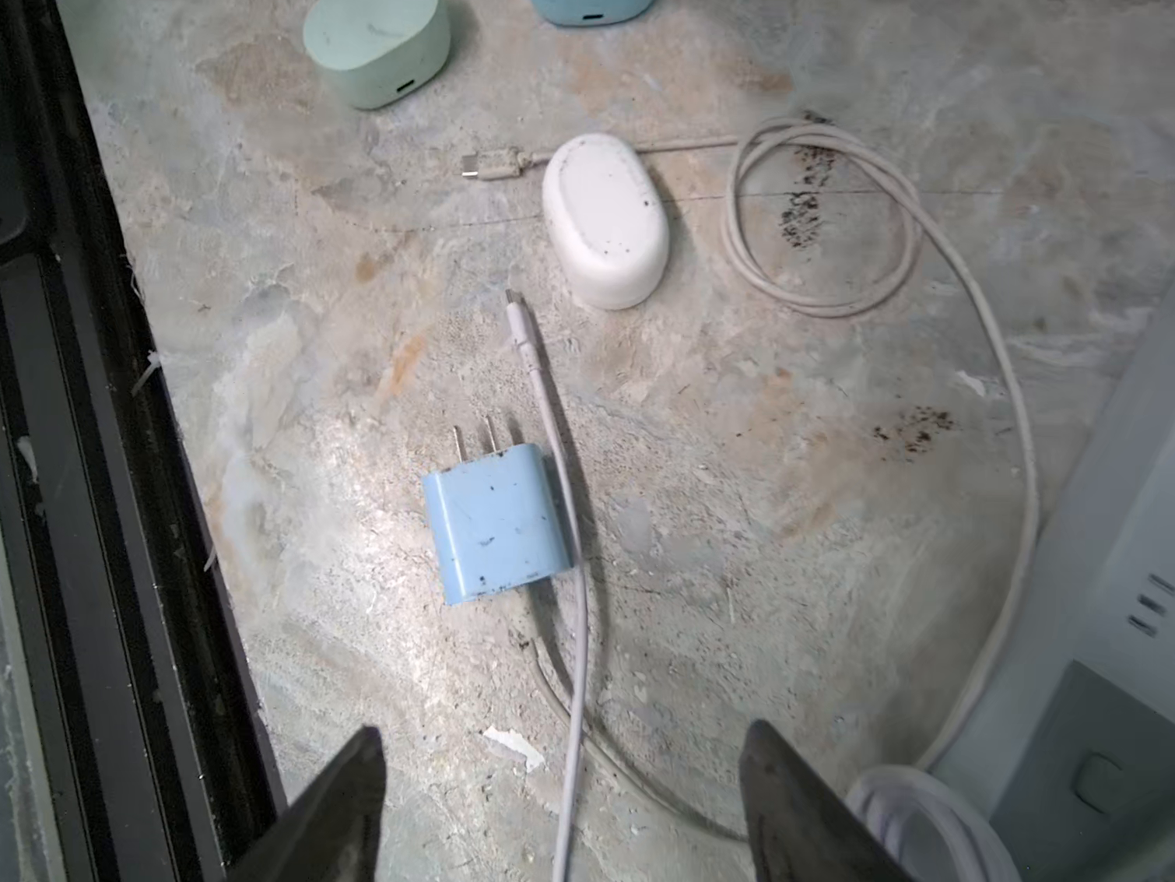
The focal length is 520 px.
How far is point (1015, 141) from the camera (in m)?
0.21
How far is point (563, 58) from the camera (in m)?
0.23
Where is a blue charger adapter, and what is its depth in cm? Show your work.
Pixel: (493, 518)
Endpoints: (474, 459), (510, 587)
Size in the image = sqrt((510 - 474)^2 + (587 - 459)^2) = 133 px
Physical size ≈ 4.2 cm
Depth = focal length * physical size / size in the image = 520 * 4.2 / 133 = 16.4 cm
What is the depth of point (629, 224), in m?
0.19
